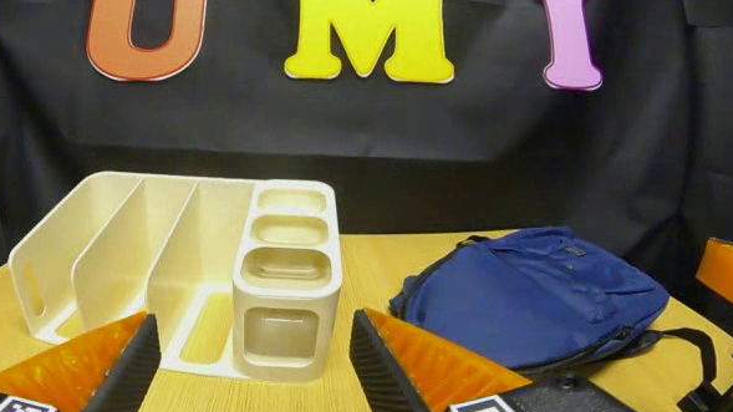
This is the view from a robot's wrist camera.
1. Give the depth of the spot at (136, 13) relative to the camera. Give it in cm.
59.9 cm.
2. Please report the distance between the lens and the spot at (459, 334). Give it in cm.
40.5 cm.
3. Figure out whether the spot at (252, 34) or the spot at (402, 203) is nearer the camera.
The spot at (252, 34).
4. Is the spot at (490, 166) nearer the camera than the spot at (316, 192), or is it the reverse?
The spot at (316, 192).
